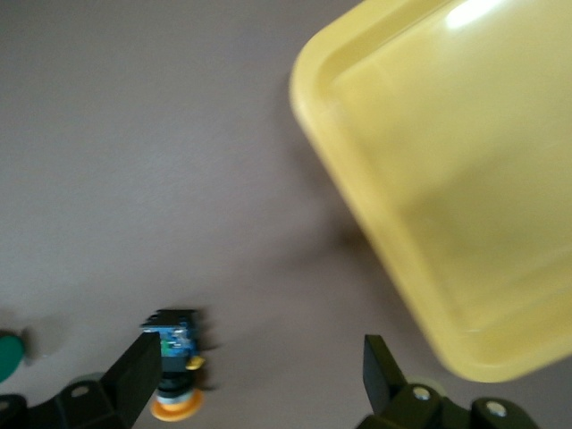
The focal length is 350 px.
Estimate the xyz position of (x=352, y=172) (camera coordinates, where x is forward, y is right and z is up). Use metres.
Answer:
(0.221, 0.041, 0.028)

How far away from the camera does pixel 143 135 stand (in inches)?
10.09

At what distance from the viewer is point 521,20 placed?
0.719ft

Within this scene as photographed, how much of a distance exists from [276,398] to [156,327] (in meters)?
0.118

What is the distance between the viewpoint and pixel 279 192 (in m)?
0.256

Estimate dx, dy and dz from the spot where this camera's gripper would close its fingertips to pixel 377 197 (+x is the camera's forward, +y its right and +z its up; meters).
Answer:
(0.067, 0.070, 0.072)

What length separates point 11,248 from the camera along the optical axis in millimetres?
285

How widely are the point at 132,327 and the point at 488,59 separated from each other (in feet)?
1.098

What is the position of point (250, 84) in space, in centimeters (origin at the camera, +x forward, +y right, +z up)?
(24.2, -2.6, 9.2)

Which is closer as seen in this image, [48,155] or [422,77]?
[422,77]

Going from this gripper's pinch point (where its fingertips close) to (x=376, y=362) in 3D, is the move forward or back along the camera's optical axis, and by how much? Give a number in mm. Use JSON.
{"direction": "back", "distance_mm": 39}

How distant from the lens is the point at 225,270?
27.2 cm

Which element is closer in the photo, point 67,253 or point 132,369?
point 132,369

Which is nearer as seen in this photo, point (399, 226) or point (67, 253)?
point (399, 226)

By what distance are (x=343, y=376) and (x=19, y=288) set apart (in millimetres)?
283

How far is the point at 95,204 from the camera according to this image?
270 millimetres

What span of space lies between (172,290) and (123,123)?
0.439 feet

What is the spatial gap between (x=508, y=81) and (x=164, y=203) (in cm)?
25.6

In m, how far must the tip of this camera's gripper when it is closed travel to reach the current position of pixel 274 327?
0.118

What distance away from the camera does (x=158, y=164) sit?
0.852 feet

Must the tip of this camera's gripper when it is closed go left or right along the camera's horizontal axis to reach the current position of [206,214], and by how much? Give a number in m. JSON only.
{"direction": "left", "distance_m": 0.051}

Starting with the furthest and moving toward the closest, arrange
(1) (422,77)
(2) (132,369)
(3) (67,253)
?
1. (3) (67,253)
2. (1) (422,77)
3. (2) (132,369)

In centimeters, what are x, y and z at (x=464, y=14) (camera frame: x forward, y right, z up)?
(22.1, 11.4, 13.0)

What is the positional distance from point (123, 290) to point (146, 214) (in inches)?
2.71

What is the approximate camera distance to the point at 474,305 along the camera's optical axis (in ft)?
0.849

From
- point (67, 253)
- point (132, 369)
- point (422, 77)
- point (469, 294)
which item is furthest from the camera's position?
point (67, 253)

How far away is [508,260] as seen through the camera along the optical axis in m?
0.250
